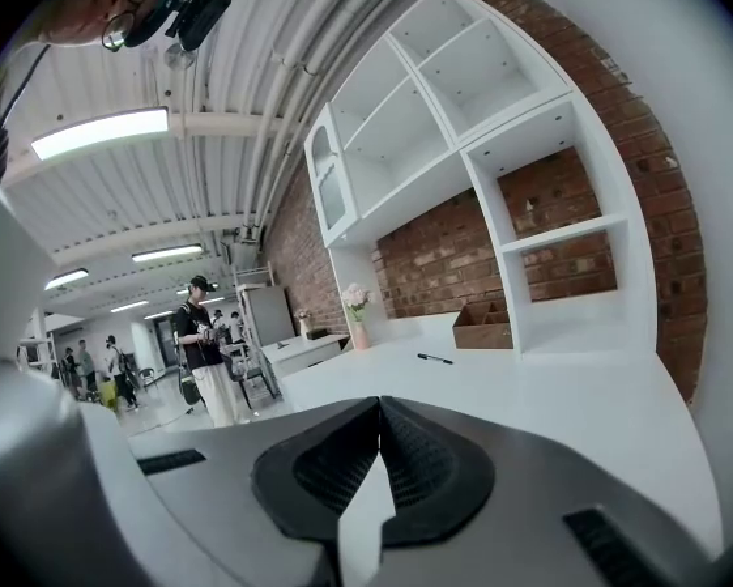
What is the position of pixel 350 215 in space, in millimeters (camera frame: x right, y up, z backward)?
(-61, 298, -727)

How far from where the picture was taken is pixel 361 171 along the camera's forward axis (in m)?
0.751

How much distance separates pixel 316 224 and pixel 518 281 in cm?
164.6

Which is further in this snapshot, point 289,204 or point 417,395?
point 289,204

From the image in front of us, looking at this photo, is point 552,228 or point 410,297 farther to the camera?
point 410,297

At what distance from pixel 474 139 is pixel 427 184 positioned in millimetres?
201

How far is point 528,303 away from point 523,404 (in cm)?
34.2

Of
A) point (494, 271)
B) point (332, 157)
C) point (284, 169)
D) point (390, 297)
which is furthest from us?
point (284, 169)

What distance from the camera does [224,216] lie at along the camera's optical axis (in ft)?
9.263

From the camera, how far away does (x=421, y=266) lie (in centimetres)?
91.1

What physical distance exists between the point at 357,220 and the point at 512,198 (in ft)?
1.826

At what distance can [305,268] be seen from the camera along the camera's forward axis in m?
2.105

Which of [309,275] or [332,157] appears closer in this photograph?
[332,157]

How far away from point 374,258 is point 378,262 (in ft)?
0.131

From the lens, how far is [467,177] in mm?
513

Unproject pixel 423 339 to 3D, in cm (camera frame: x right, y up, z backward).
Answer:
(24.0, -19.1, -79.2)

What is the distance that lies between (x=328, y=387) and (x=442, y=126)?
774mm

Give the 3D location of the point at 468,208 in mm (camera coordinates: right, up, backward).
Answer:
(387, 330, -674)

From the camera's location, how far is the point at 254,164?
1619 millimetres

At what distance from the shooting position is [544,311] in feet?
1.524

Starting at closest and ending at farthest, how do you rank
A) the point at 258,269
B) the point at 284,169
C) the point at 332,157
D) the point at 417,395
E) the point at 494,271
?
1. the point at 417,395
2. the point at 494,271
3. the point at 332,157
4. the point at 284,169
5. the point at 258,269

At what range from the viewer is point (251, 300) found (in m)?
2.456

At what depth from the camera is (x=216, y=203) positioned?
250.4cm
